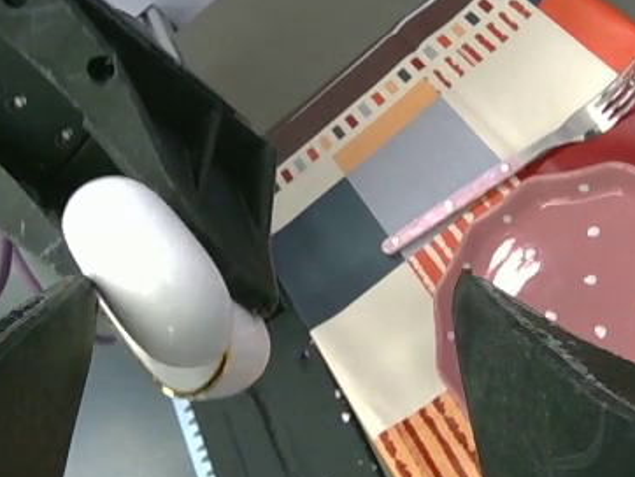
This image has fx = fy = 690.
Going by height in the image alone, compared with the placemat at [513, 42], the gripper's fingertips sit lower.
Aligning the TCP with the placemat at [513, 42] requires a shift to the right.
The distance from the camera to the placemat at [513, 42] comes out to 522 mm.
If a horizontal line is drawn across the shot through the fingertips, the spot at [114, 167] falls above it.
